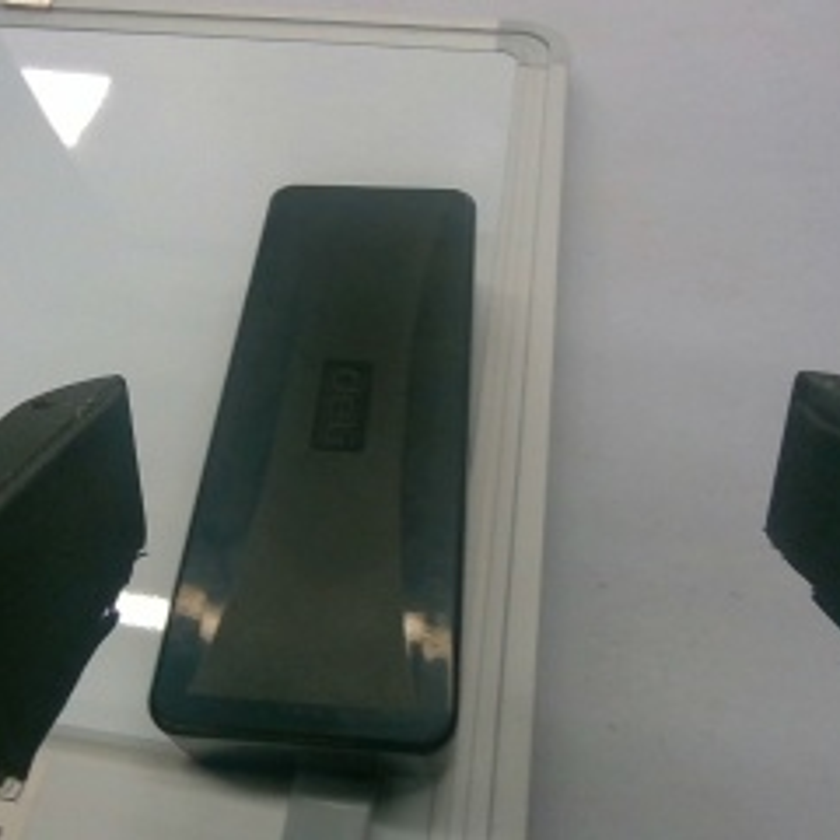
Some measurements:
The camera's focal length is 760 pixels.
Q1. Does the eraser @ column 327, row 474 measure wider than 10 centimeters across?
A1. No

